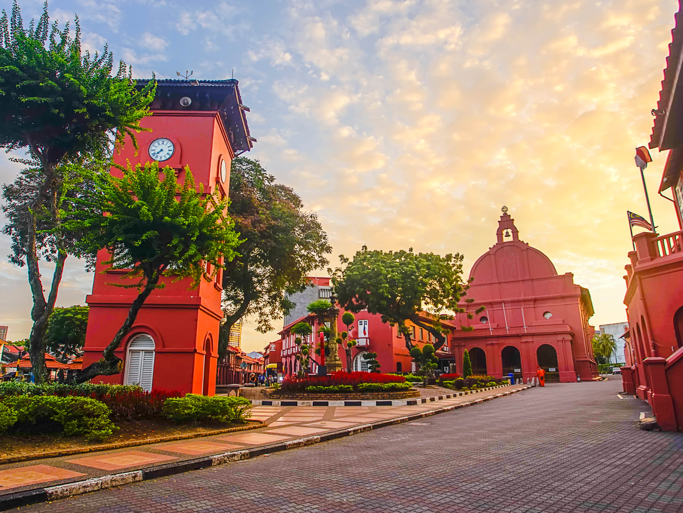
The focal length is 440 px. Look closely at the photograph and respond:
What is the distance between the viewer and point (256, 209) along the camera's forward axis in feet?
76.4

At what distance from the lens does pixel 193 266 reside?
11.7 meters

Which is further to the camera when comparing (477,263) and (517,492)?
(477,263)

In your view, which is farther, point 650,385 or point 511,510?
point 650,385

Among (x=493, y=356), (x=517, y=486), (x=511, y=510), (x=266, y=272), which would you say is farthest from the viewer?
(x=493, y=356)

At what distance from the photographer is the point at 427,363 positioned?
29.1 metres

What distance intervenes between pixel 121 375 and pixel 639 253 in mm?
16202

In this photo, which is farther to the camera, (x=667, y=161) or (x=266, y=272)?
(x=266, y=272)

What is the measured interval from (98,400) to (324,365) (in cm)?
1493

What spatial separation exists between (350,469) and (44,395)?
221 inches

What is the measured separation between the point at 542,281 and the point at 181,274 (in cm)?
3759

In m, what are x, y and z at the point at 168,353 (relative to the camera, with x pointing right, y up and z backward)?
(-5.68, -3.17, -14.34)

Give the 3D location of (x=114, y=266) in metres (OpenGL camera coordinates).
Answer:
(-7.57, -0.32, -14.62)

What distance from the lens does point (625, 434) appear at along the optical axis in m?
8.39

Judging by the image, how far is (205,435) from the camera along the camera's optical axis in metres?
8.89

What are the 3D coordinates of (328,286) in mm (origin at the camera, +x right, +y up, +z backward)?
(-1302, -3023, -44188)

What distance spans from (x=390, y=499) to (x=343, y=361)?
3497 cm

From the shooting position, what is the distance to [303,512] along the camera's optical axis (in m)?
4.15

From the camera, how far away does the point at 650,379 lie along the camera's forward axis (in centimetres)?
926

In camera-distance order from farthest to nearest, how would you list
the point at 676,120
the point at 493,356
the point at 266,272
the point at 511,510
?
the point at 493,356, the point at 266,272, the point at 676,120, the point at 511,510

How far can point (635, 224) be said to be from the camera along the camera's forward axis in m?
14.9

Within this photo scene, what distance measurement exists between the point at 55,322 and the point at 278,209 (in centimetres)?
2361

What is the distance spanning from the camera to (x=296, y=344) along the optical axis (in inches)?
1719
